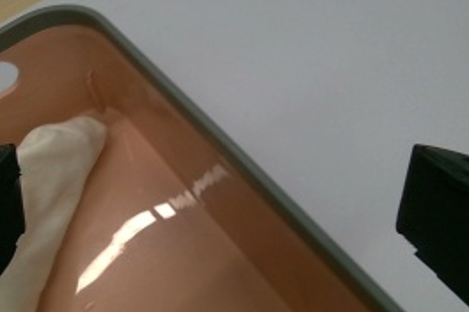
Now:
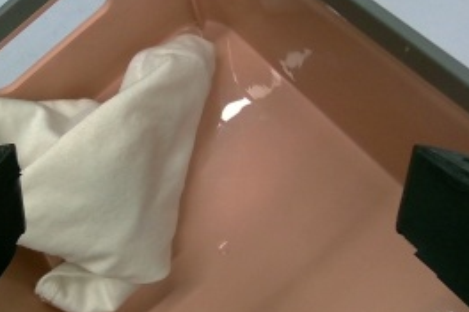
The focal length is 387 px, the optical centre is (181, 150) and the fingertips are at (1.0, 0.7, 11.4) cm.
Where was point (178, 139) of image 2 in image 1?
[58, 202]
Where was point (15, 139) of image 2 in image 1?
out of view
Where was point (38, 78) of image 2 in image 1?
out of view
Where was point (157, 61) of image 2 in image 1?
[45, 134]
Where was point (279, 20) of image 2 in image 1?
[160, 113]
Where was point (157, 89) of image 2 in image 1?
[36, 157]
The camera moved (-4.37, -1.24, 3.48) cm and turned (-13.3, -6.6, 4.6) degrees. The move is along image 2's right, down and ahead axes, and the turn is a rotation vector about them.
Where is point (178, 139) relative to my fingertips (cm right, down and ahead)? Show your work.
In image 1: (58, 202)
Lens distortion: small
Corrected for the turn = (58, 202) rotated by (13.3, 6.6, -4.6) degrees = (107, 119)
Parallax in x = 107 - 178 = -71 px
Pixels from centre = 107 - 181 = -74 px
Depth = (focal length * move right - pixels from centre * move ahead) / parallax = (387 * (-4.37) - (-74) * 3.48) / (-71) = (-1691.19 - (-257.52)) / (-71) = -1433.67 / (-71) = 20.2 cm
Right of the camera = (x - centre x) * depth / focal length = (178 - 181) * 20.2 / 387 = -0.2 cm
Down from the camera = (y - centre y) * depth / focal length = (139 - 150) * 20.2 / 387 = -0.6 cm
Offset = (right, down, depth) - fingertips = (-0.2, -0.6, 20.2) - (1.0, 0.7, 11.4) = (-1.2, -1.3, 8.8) cm
Is that point where the fingertips would close? no
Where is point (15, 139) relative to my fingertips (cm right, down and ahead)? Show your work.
In image 1: out of view, so can't triangulate
Estimated depth ≈ 18.0 cm
Right of the camera = (x - centre x) * depth / focal length = (15 - 181) * 18.0 / 387 = -7.7 cm
Down from the camera = (y - centre y) * depth / focal length = (139 - 150) * 18.0 / 387 = -0.5 cm
Offset = (right, down, depth) - fingertips = (-7.7, -0.5, 18.0) - (1.0, 0.7, 11.4) = (-8.7, -1.2, 6.6) cm
Is that point where the fingertips would close? no
